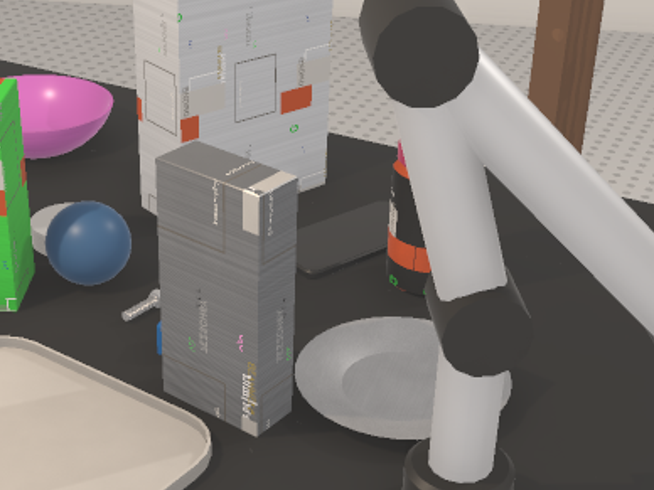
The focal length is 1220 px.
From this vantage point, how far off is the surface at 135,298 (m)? Approx. 0.972m
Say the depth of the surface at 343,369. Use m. Approx. 0.884m
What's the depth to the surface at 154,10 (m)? Approx. 1.004m
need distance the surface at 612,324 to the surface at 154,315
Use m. Approx. 0.362m
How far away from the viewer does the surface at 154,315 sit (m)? Approx. 0.951m
